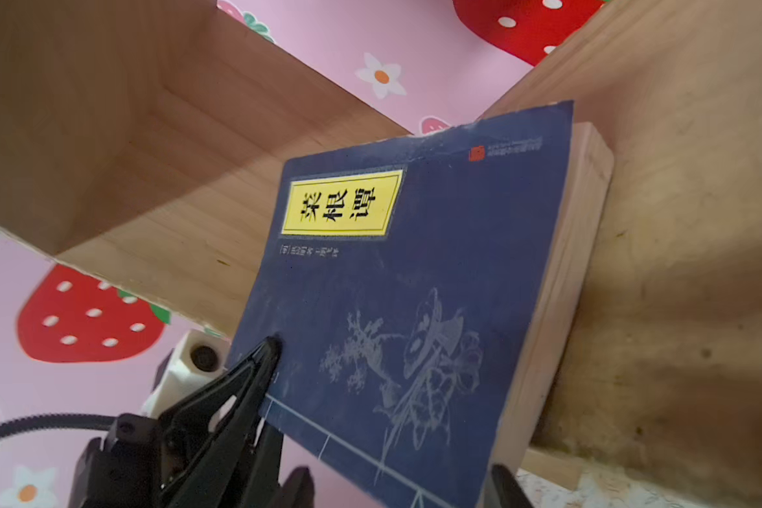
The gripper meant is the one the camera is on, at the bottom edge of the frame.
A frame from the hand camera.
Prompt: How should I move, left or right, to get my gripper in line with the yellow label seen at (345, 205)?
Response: Left

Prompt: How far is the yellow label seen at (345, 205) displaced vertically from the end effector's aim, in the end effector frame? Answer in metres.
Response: 0.006 m up

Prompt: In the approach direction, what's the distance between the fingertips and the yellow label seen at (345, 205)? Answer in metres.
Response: 0.143 m

